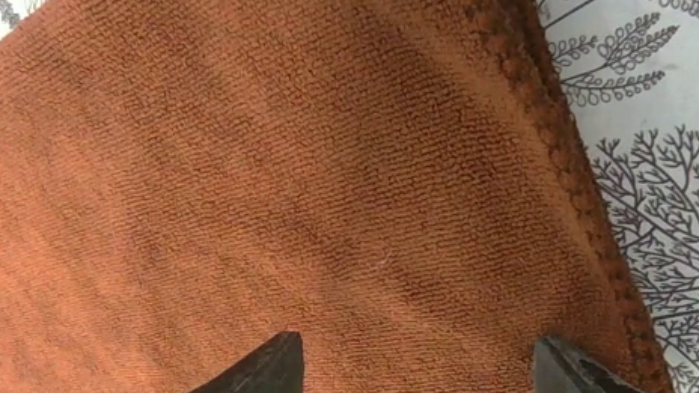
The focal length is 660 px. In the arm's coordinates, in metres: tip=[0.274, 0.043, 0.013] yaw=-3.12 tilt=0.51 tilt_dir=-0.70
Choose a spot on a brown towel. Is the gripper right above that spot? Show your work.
Brown towel: at (253, 149)
Spot straight below the gripper: (438, 312)
Offset right in the image ≈ -0.047 m
Offset up in the image ≈ 0.036 m
Image right, in the arm's axes = (cos(yaw), sin(yaw)) = (cos(-3.12), sin(-3.12)) = (-1.000, -0.022)
Image up, in the arm's axes = (-sin(yaw), cos(yaw)) = (0.022, -1.000)
Move = offset right × image right + offset up × image up = -0.047 × (-1.000, -0.022) + 0.036 × (0.022, -1.000) = (0.048, -0.035) m
Target = tip + move = (0.274, 0.043) + (0.048, -0.035) = (0.322, 0.008) m
Length of the move = √(0.048² + (-0.035)²) = 0.059 m
Lined up (within 0.02 m)? 0.059 ≥ 0.02, so no
